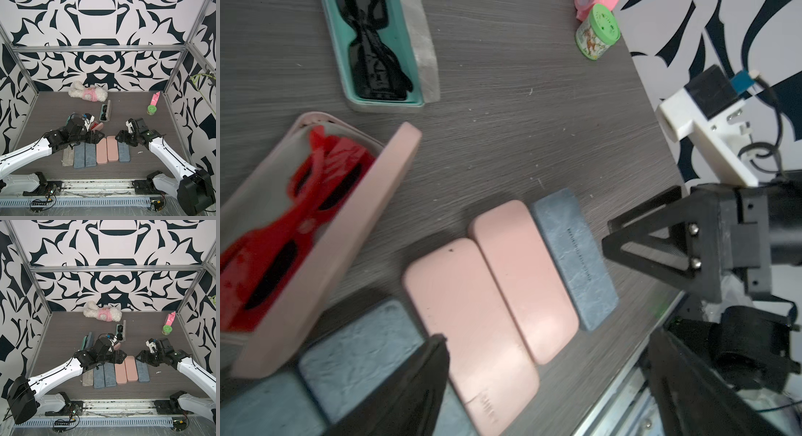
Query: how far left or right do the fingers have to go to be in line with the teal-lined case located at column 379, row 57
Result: Left 17.1 cm
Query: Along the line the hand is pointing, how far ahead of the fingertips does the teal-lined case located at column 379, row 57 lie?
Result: 23.0 cm
